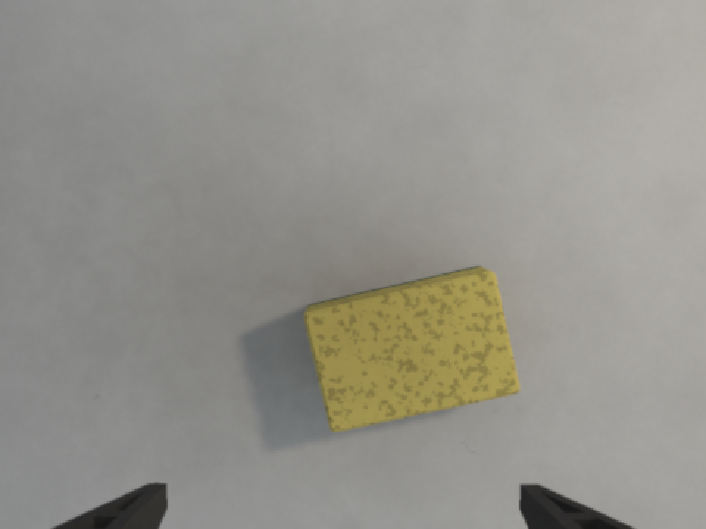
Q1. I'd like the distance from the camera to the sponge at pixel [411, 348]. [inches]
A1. 15.7 inches.

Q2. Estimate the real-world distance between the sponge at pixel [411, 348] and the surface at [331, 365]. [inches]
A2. 1.8 inches.

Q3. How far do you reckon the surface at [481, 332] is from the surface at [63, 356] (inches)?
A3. 9.8 inches.

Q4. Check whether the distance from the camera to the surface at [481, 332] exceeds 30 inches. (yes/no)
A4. No.

